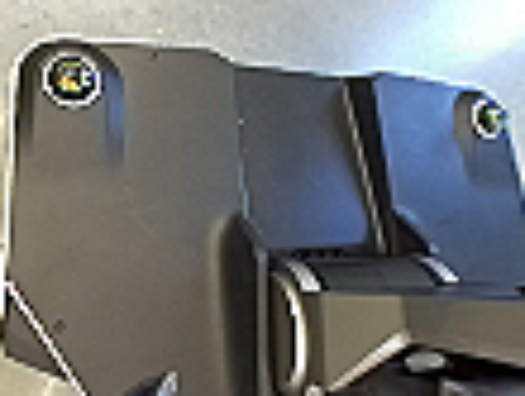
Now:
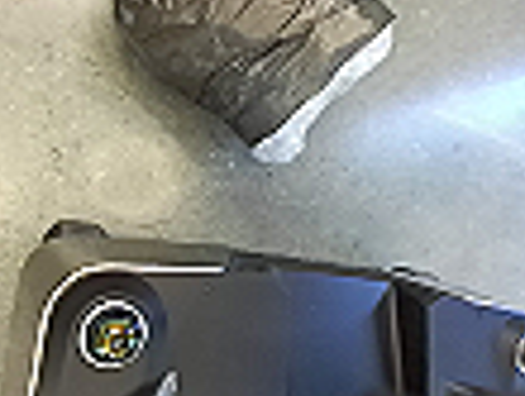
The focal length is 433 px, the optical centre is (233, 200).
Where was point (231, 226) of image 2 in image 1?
hidden
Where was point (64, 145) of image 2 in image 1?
[40, 24]
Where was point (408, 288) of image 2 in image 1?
[357, 76]
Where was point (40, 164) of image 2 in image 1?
[22, 42]
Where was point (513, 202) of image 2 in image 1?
[494, 54]
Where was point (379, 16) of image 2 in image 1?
out of view
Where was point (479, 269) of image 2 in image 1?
hidden
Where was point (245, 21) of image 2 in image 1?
out of view
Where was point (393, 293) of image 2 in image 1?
[345, 84]
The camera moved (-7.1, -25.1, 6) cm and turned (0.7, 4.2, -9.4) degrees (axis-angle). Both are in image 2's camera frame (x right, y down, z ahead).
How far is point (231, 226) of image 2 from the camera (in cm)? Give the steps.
Match in image 1: hidden, so can't triangulate
Depth ≈ 72.4 cm
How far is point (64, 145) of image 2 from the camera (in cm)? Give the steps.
Match in image 1: (40, 24)
Lens distortion: small
With the camera's turn undone = (40, 24) rotated by (-0.7, -4.2, 9.4) degrees = (34, -8)
Parallax in y = -8 - 145 = -153 px
Pixels from centre = -8 - 200 = -208 px
Depth = (focal length × move down - pixels from centre × move ahead) / parallax = (433 × (-25.1) - (-208) × 6) / (-153) = (-10868.3 - (-1248)) / (-153) = -9620.3 / (-153) = 62.9 cm
